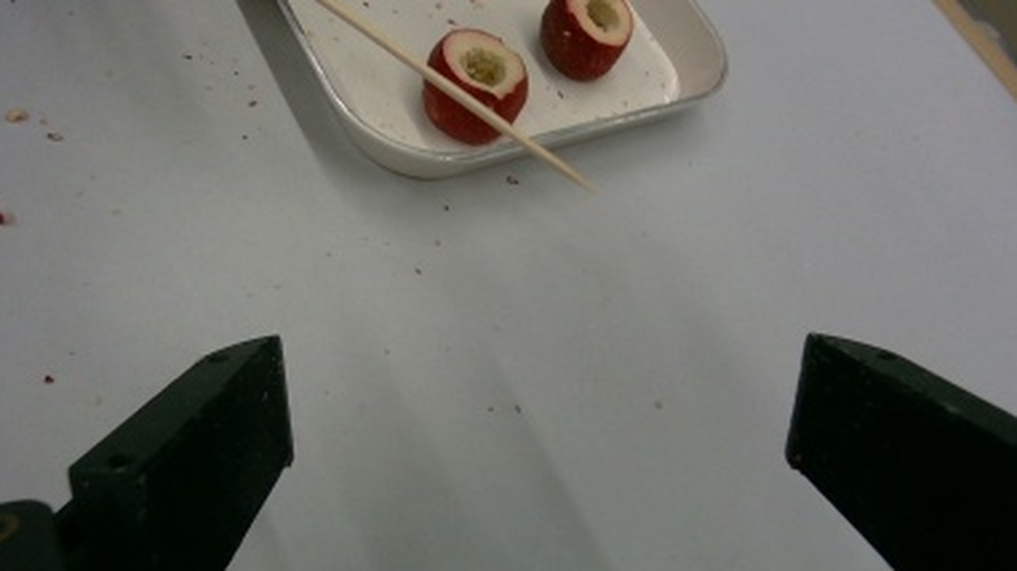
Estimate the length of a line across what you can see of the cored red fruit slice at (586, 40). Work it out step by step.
Physical size ≈ 2.9 cm
Opposite edges: (540, 40), (628, 40)
Size in the image = 628 − 540 = 88 px
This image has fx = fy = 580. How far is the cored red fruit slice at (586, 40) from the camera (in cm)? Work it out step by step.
Distance from the camera = focal length × physical size / size in the image = 580 × 2.9 / 88 = 19.1 cm
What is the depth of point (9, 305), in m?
0.12
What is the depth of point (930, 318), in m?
0.22
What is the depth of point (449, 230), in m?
0.17
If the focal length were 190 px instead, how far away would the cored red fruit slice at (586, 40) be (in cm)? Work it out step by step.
Distance from the camera = focal length × physical size / size in the image = 190 × 2.9 / 88 = 6.3 cm
